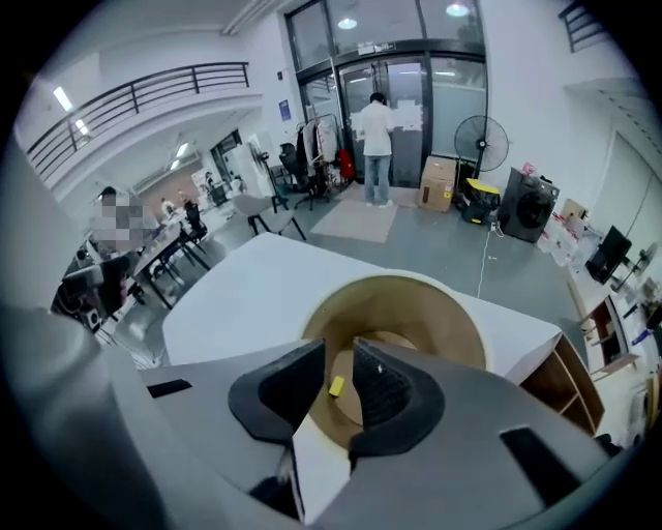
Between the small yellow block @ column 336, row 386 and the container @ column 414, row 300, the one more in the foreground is the container.
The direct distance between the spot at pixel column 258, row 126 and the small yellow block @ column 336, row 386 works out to 17 ft.
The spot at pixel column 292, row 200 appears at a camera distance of 11 ft.
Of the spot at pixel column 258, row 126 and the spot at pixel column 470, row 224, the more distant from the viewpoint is the spot at pixel column 258, row 126.
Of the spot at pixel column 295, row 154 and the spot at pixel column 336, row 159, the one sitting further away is the spot at pixel column 336, row 159.
